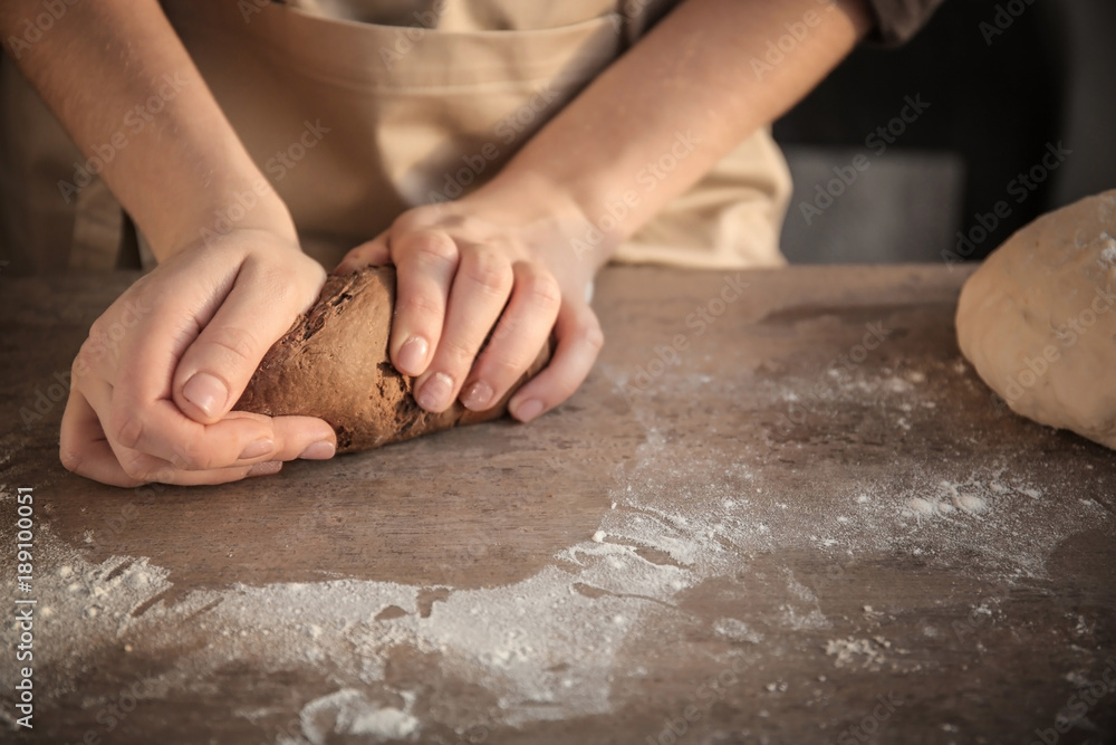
lens-to-log of dough seen at (354, 370) distance: 48.3 centimeters
